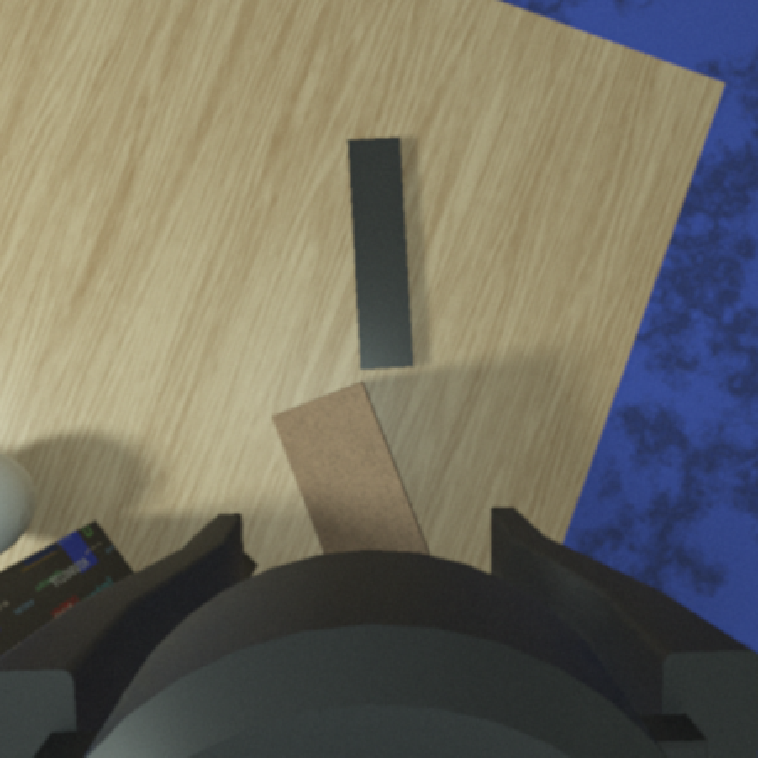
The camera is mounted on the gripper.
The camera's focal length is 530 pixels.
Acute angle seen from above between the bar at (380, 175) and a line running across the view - 87°
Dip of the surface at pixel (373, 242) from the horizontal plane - 0°
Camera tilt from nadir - 1°
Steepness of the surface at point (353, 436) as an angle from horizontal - 51°
